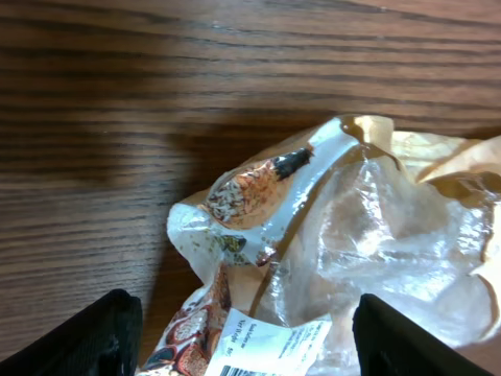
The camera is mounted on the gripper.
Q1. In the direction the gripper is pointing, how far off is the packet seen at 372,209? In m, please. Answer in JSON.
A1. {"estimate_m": 0.030}

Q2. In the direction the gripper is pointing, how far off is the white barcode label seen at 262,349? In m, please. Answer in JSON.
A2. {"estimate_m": 0.012}

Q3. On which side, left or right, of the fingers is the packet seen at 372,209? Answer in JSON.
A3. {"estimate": "right"}

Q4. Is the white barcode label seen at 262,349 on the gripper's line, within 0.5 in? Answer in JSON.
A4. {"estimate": false}

